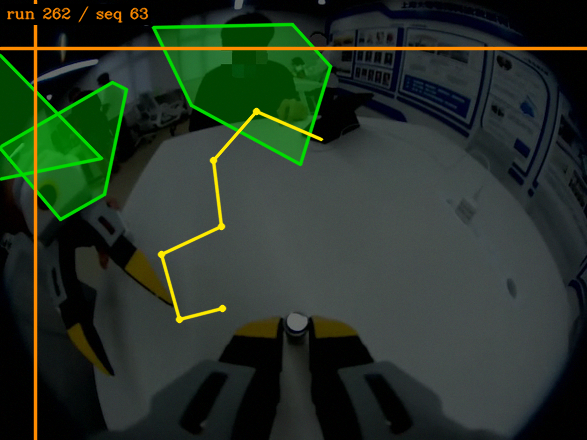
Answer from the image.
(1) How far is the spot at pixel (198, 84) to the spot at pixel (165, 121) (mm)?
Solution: From the spot at pixel (198, 84) to the spot at pixel (165, 121) it is 2155 mm.
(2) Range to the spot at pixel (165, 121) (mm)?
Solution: The camera is separated from the spot at pixel (165, 121) by 1715 mm.
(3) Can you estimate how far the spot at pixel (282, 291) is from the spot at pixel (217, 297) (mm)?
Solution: The direct distance between the spot at pixel (217, 297) and the spot at pixel (282, 291) works out to 61 mm.
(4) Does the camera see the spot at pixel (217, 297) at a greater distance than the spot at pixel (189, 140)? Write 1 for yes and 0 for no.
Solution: 0
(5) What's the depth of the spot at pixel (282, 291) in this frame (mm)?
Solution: The spot at pixel (282, 291) has a depth from the camera of 171 mm.
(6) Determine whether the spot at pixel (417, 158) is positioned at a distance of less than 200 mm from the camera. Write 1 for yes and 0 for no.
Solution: 0
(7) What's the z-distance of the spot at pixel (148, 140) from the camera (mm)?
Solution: Relative to the camera, the spot at pixel (148, 140) sits at a depth of 2681 mm.
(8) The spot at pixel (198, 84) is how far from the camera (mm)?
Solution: From the lens, the spot at pixel (198, 84) is about 2899 mm away.
